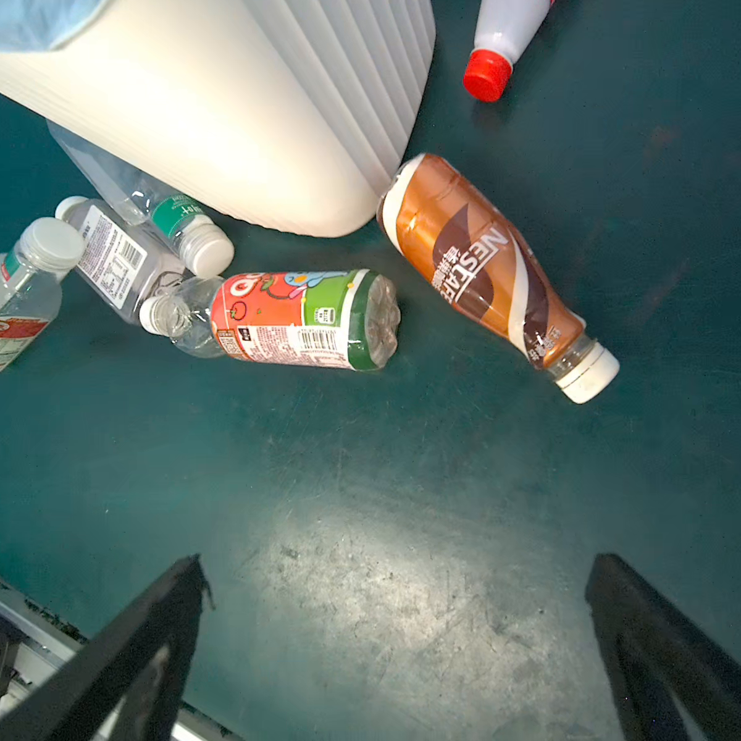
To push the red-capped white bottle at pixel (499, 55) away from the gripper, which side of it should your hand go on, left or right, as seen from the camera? Left.
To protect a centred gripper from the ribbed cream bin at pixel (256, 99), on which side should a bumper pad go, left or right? Left.
